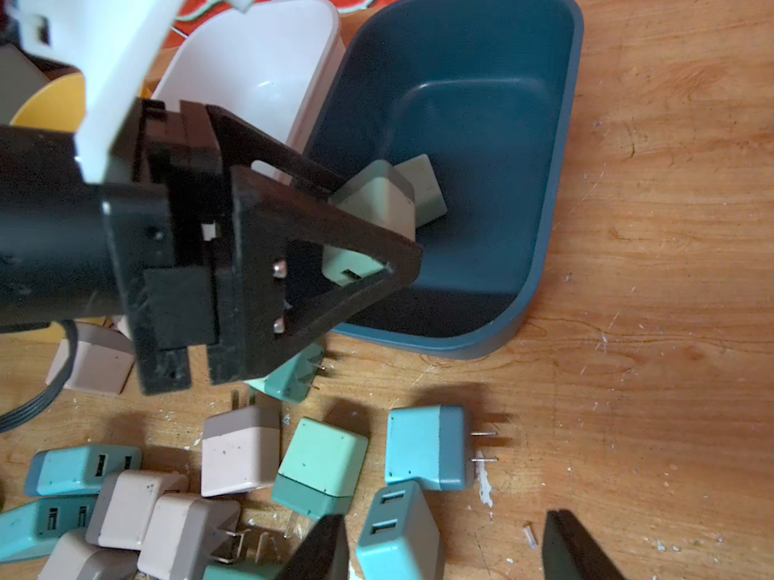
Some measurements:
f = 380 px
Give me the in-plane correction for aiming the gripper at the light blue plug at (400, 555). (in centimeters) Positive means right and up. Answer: (-2.0, -7.6)
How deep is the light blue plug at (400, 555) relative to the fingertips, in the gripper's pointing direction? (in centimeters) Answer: 4.4
